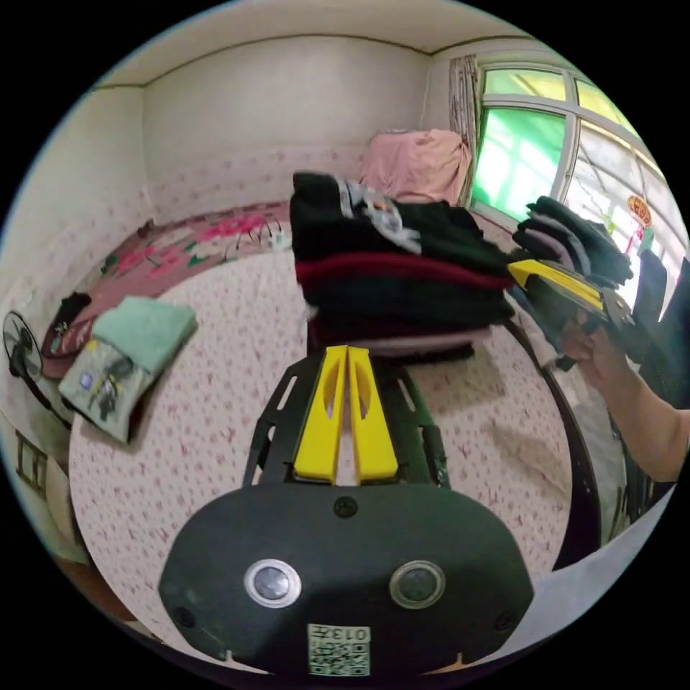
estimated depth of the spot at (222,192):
139.8 cm
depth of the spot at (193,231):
113.6 cm
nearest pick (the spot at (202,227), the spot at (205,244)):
The spot at (205,244)
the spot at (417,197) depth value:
115.1 cm
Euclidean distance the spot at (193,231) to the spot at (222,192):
68.5 cm
